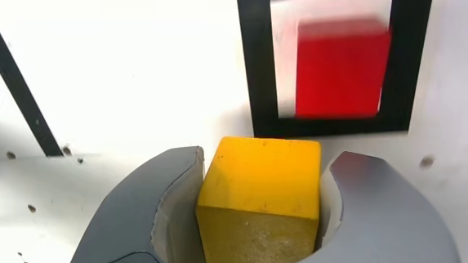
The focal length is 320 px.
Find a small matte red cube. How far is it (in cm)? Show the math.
Location: (343, 52)
Endpoints: (297, 67), (385, 70)
Span in pixels = √((385 − 297)² + (70 − 67)²) = 88 px
Physical span ≈ 4.0 cm
Depth = focal length × physical span / span in pixels = 320 × 4.0 / 88 = 14.5 cm
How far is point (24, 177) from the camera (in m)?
0.31
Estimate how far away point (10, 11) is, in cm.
21.5
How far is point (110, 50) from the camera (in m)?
0.21
